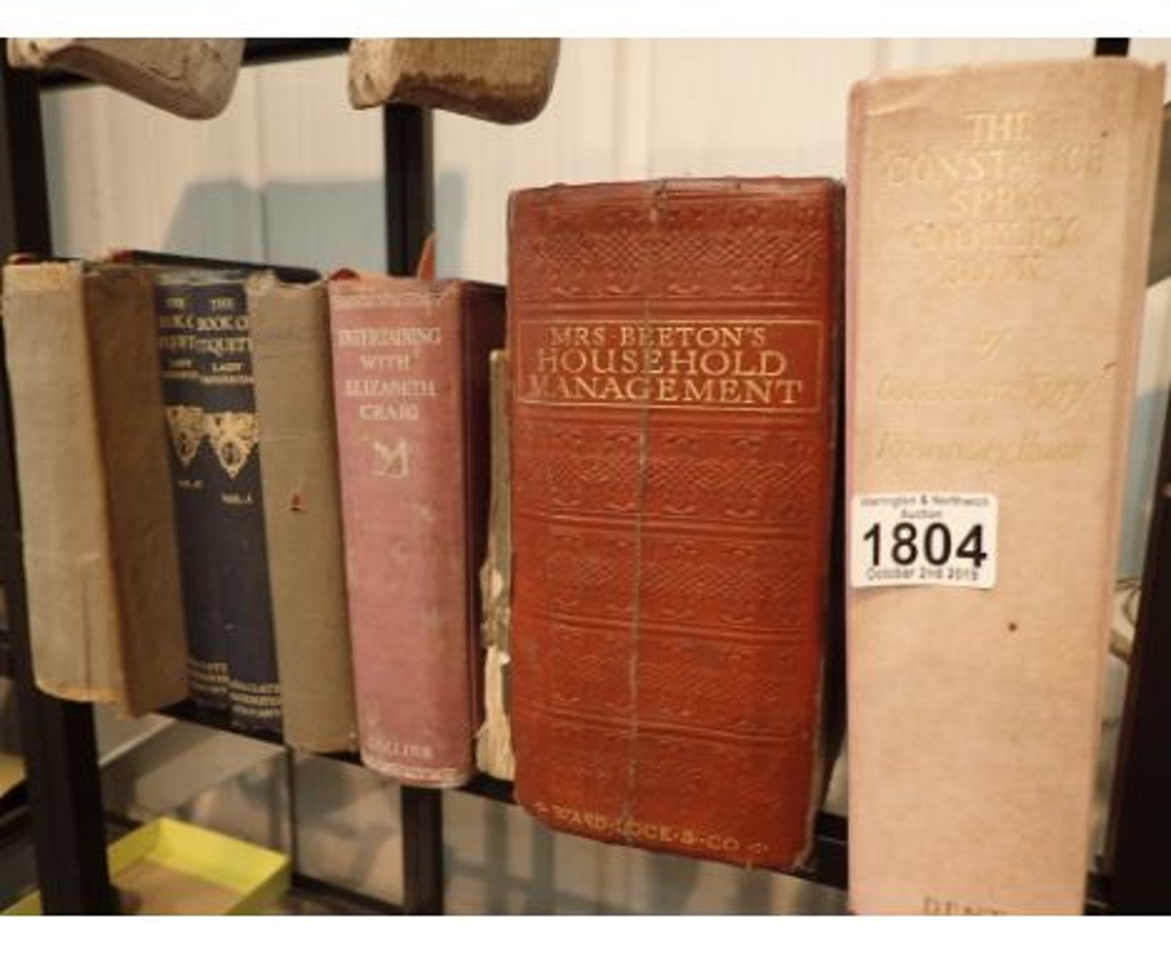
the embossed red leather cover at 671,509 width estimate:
101 millimetres
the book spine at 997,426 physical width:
77 millimetres
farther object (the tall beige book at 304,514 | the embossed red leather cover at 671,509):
the tall beige book
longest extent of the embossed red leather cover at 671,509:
216 millimetres
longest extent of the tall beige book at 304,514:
181 millimetres
